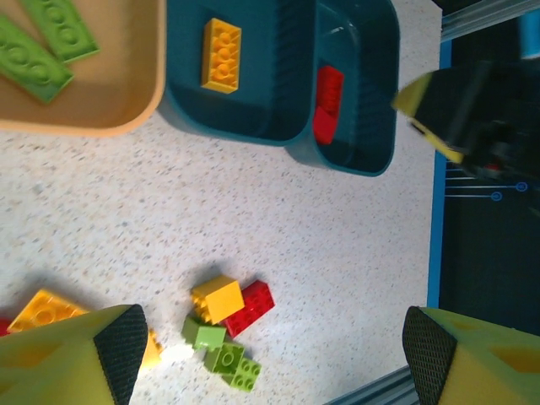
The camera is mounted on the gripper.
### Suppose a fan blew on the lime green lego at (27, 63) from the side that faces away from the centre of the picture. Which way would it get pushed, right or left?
Right.

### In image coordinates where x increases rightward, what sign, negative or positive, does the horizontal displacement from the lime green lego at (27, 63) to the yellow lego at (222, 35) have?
Positive.

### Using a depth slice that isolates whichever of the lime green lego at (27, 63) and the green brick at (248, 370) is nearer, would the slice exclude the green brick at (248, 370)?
Yes.

